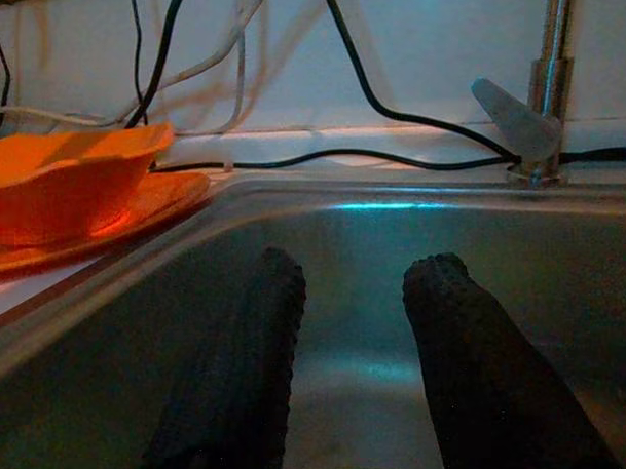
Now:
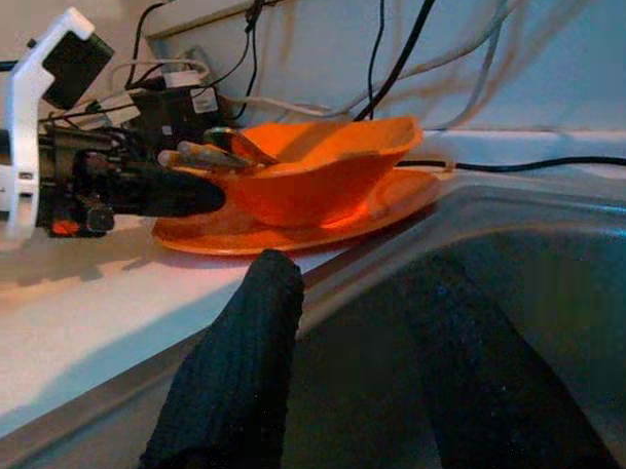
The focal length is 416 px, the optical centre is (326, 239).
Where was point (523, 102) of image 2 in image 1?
[281, 105]
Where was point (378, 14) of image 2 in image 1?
[138, 22]
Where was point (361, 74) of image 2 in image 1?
[129, 82]
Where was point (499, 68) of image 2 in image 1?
[256, 76]
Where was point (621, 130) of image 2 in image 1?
[355, 127]
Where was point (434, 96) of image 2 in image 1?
[206, 103]
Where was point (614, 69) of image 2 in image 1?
[340, 77]
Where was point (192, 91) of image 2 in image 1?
out of view
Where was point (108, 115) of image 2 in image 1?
out of view
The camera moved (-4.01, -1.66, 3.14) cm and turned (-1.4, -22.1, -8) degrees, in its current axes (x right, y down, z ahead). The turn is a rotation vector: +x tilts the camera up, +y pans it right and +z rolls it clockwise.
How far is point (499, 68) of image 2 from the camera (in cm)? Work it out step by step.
Same point in image 1: (256, 76)
Lens distortion: small
Corrected for the turn = (256, 76) rotated by (1.4, 22.1, 8) degrees = (443, 64)
Disparity in x = 443 − 499 = -56 px
Pixels from centre = 443 − 326 = 117 px
Depth = (focal length × move right − pixels from centre × move ahead) / disparity = (416 × (-4.01) − 117 × 3.14) / (-56) = (-1668.16 − 367.38) / (-56) = -2035.54 / (-56) = 36.3 cm
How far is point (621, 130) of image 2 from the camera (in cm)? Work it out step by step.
Same point in image 1: (355, 127)
Lens distortion: small
Corrected for the turn = (355, 127) rotated by (1.4, 22.1, 8) degrees = (549, 120)
Disparity in x = 549 − 621 = -72 px
Pixels from centre = 549 − 326 = 223 px
Depth = (focal length × move right − pixels from centre × move ahead) / disparity = (416 × (-4.01) − 223 × 3.14) / (-72) = (-1668.16 − 700.22) / (-72) = -2368.38 / (-72) = 32.9 cm
